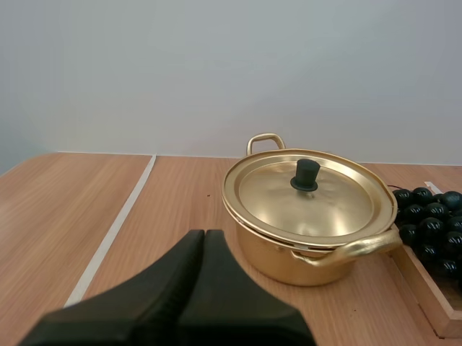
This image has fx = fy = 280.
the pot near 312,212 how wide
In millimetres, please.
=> 158mm
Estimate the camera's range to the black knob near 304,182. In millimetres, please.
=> 274mm
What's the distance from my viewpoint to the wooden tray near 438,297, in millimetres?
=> 236mm
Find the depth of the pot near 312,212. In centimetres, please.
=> 25.2cm
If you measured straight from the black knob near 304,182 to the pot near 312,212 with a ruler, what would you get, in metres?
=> 0.035m
